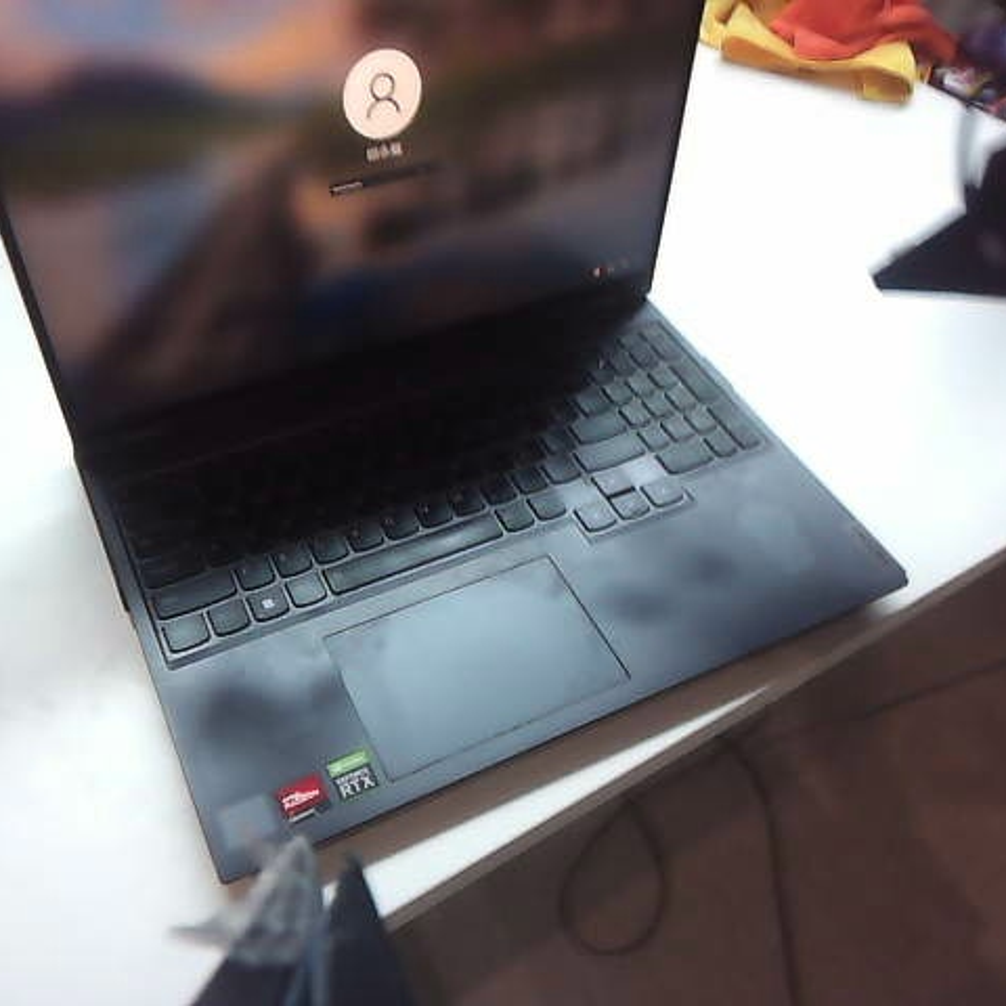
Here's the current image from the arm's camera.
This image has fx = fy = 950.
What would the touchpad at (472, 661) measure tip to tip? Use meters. 0.118 m.
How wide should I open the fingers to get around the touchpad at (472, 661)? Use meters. 0.073 m.
